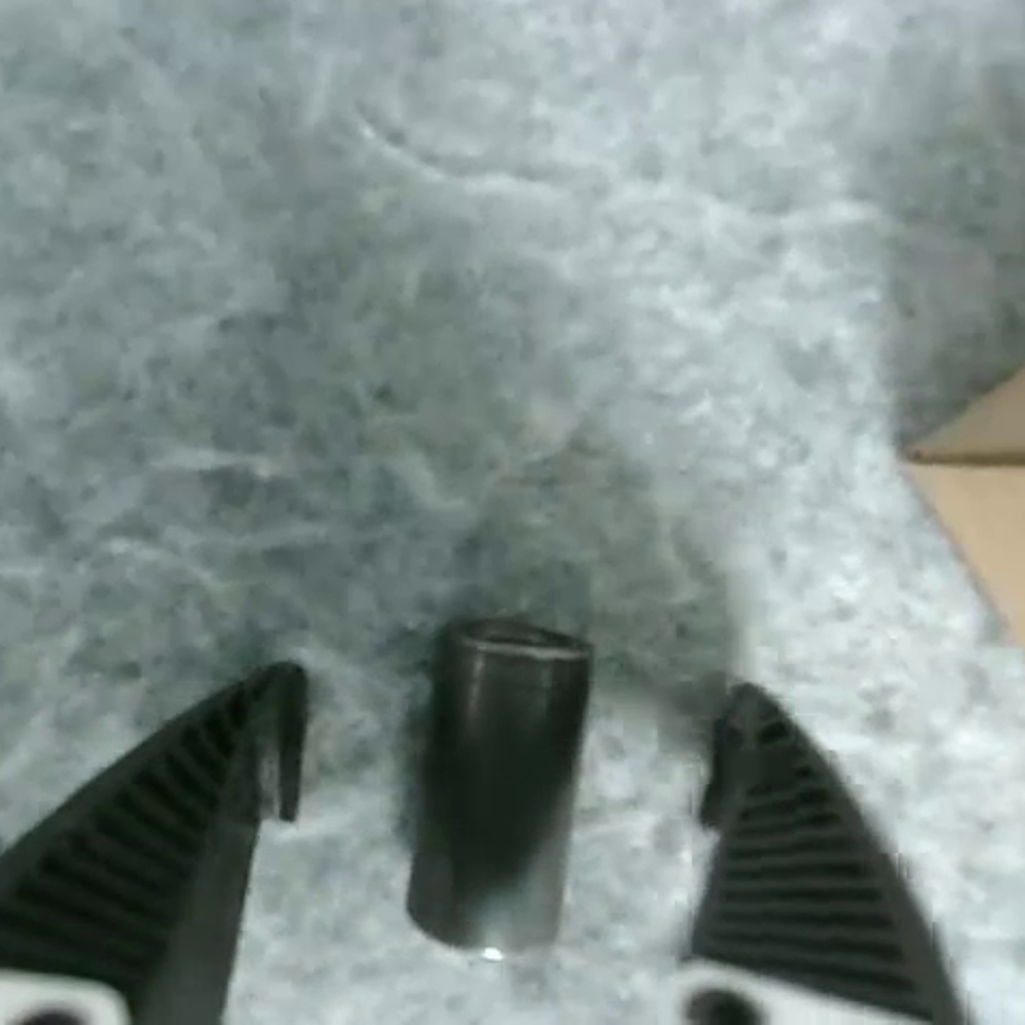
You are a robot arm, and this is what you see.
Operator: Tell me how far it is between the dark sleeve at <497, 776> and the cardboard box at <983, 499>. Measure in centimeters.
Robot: 5.9 cm.
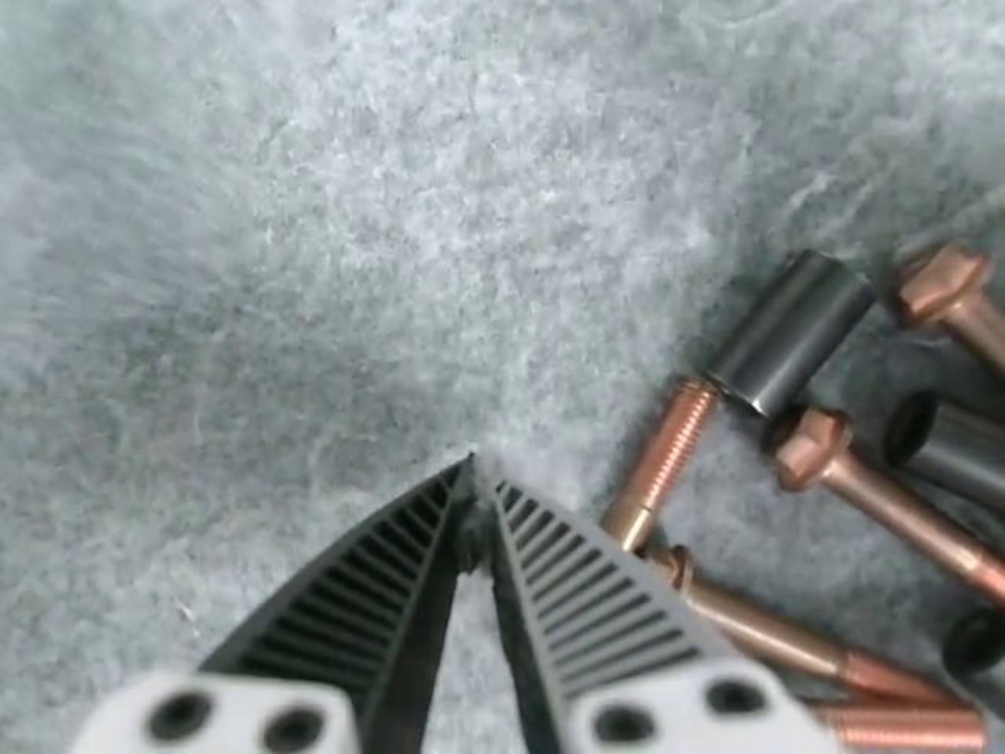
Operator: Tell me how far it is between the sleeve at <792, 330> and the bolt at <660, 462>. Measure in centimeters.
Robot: 3.7 cm.
